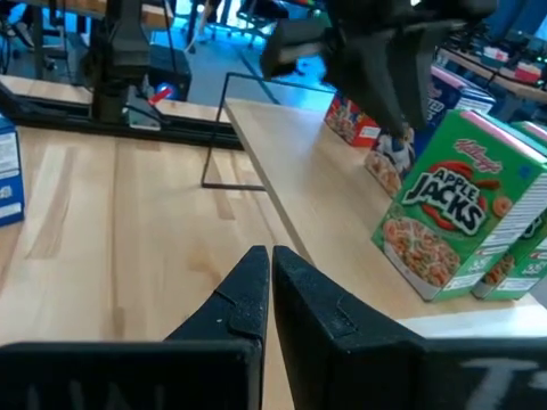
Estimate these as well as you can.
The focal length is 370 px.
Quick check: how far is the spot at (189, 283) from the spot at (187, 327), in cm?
They're about 36.5 centimetres apart.
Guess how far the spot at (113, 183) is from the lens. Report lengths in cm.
50.8 centimetres.
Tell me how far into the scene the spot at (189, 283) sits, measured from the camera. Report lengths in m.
The depth is 0.411 metres.
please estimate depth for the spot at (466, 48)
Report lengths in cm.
Estimated at 373.0 centimetres.
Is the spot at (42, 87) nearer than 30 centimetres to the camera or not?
no
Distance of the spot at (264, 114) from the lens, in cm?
The spot at (264, 114) sits about 48.7 centimetres away.
